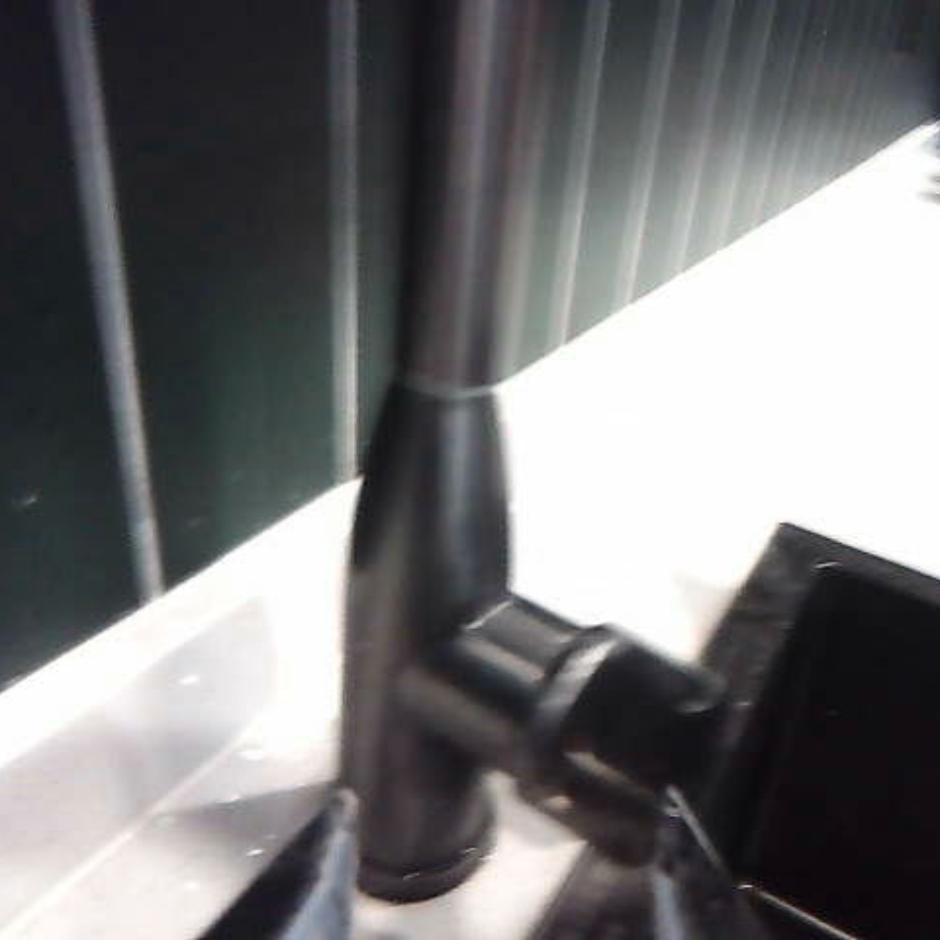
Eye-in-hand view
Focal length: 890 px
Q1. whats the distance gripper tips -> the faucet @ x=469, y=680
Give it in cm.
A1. 10.0 cm.

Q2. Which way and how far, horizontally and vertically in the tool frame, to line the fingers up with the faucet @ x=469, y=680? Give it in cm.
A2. Left 1.8 cm; down 5.4 cm.

